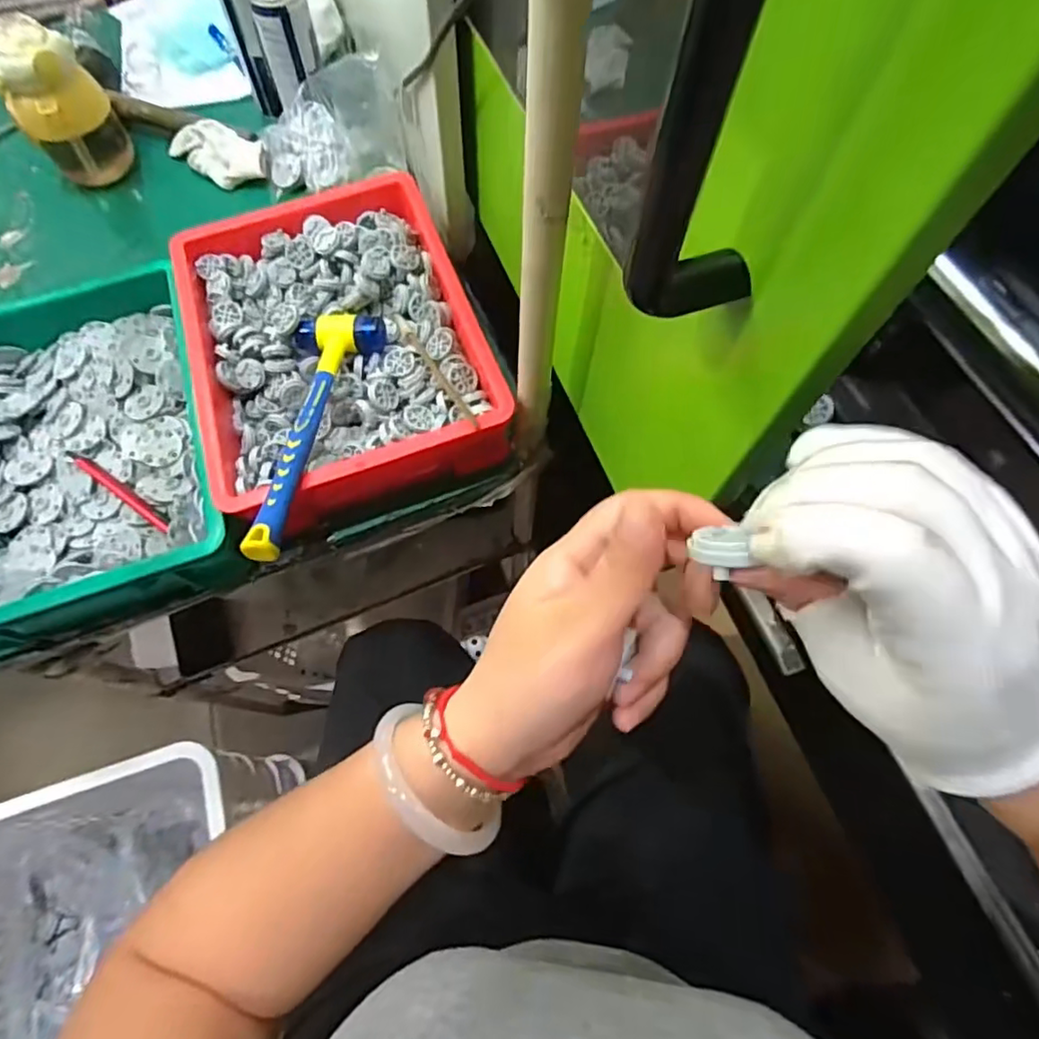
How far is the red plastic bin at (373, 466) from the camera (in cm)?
60.3
